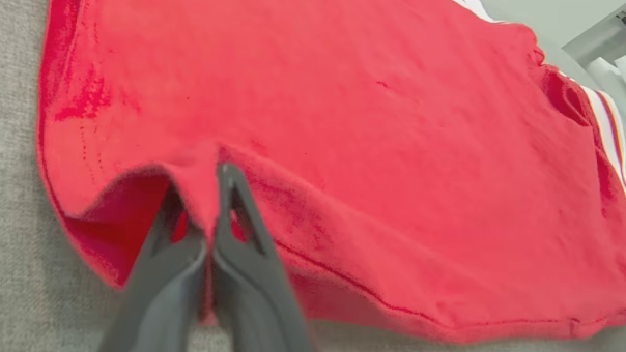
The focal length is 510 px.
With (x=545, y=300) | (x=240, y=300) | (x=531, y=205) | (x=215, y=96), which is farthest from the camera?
(x=531, y=205)

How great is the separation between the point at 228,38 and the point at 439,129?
13.5 centimetres

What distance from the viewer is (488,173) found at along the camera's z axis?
0.31 m

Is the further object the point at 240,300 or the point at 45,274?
the point at 45,274

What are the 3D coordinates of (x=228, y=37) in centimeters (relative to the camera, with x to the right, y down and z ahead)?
(-3.7, -6.2, 22.3)

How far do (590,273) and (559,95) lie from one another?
6.28 inches

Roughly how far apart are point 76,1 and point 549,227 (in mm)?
285

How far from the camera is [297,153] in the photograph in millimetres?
215

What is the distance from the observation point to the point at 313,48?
26.4cm

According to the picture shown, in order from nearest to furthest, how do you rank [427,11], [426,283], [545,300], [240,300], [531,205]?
[240,300] → [426,283] → [545,300] → [531,205] → [427,11]

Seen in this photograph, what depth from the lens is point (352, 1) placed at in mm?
322

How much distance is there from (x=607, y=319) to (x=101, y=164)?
0.869 feet

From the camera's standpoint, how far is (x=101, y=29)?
0.17 metres

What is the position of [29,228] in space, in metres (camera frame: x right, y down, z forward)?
(-0.076, 0.015, 0.125)

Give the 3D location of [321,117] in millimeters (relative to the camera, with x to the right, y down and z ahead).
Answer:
(3, -27, 239)

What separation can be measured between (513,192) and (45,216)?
26.6 cm

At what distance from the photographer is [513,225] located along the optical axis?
0.996 feet

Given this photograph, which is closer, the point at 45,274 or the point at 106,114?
the point at 45,274

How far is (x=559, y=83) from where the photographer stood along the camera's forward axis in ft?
1.44

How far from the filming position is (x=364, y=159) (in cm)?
24.4

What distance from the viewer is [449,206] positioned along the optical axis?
10.72 inches

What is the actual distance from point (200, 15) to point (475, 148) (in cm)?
17.8
